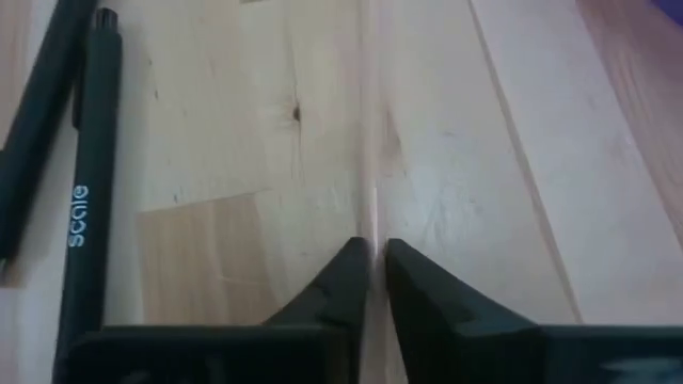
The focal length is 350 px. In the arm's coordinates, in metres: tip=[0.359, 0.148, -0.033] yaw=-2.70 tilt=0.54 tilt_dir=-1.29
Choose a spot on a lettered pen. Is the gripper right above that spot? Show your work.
Lettered pen: pixel (86, 192)
Spot straight below the gripper: (376, 253)
Gap right in the image: about -0.082 m
Gap up in the image: about 0.016 m
Image right, in the arm's axes = (cos(yaw), sin(yaw)) = (cos(-2.70), sin(-2.70)) = (-0.904, -0.427)
Image up, in the arm's axes = (-sin(yaw), cos(yaw)) = (0.427, -0.904)
Move = gap right * image right + gap up * image up = -0.082 * (-0.904, -0.427) + 0.016 * (0.427, -0.904) = (0.081, 0.021) m
Goal = tip + move = (0.359, 0.148) + (0.081, 0.021) = (0.440, 0.169) m
Distance to move = sqrt(0.081^2 + 0.021^2) = 0.084 m
Lined up (within 0.02 m)? 0.084 >= 0.02, so no
